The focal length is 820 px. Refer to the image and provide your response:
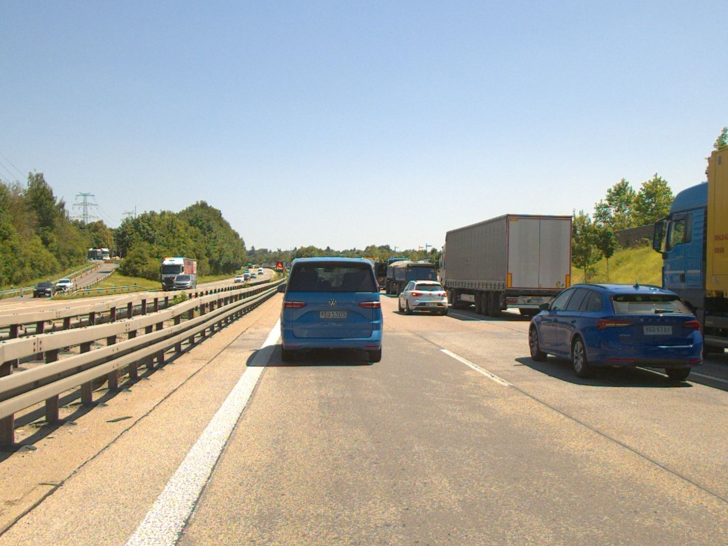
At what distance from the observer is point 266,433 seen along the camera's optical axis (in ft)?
26.6

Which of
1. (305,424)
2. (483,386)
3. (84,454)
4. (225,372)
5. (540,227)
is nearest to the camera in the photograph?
(84,454)

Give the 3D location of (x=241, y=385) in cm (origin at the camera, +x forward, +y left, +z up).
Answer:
(1173, 176, -154)

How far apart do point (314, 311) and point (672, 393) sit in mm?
5992

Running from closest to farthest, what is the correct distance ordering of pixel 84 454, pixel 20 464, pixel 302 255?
1. pixel 20 464
2. pixel 84 454
3. pixel 302 255

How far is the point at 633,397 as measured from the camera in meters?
11.0

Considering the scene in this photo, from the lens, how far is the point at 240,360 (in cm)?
1536

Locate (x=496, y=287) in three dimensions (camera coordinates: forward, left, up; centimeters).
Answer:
(3370, -540, -54)

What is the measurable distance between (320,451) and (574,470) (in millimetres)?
2183

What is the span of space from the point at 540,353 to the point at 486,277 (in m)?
16.5

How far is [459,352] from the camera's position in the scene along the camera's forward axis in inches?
675

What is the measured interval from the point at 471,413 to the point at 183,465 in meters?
3.70

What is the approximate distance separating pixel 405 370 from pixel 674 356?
13.7ft

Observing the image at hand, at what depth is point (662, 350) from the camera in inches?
469

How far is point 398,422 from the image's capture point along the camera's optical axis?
28.8ft

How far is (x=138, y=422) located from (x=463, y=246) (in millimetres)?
32912

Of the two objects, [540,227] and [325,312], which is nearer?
[325,312]

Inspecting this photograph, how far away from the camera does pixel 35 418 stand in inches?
359

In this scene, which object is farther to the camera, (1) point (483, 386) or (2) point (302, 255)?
(2) point (302, 255)

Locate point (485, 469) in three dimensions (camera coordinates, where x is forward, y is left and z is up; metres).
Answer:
(6.65, -0.98, -1.51)

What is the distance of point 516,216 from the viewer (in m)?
32.0

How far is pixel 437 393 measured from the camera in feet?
36.3

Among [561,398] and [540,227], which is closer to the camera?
[561,398]
